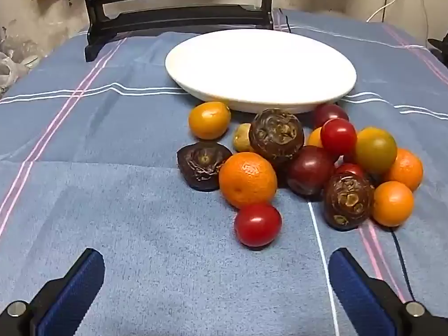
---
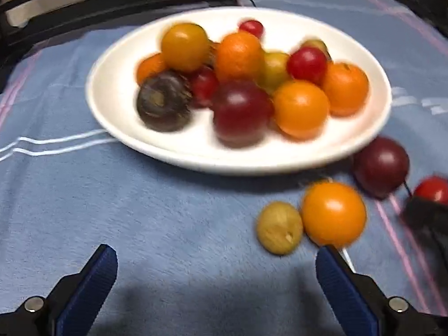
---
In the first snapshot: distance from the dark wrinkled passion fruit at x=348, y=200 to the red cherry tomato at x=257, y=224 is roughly 73 millimeters
